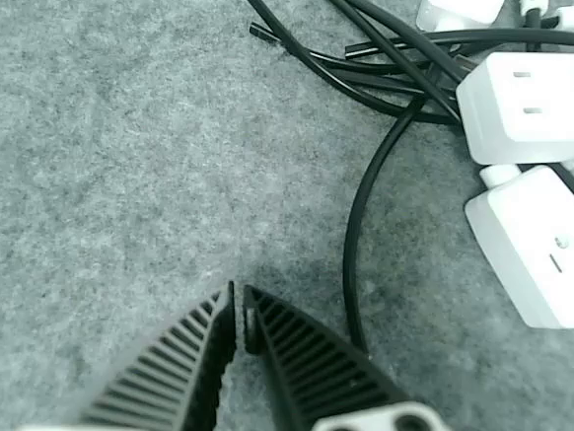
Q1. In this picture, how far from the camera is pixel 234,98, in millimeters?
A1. About 157 mm

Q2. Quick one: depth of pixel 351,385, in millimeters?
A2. About 85 mm

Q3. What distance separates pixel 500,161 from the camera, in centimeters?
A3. About 13.7 cm

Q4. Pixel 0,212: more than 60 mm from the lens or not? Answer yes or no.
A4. Yes

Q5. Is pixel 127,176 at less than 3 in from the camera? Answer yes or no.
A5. No

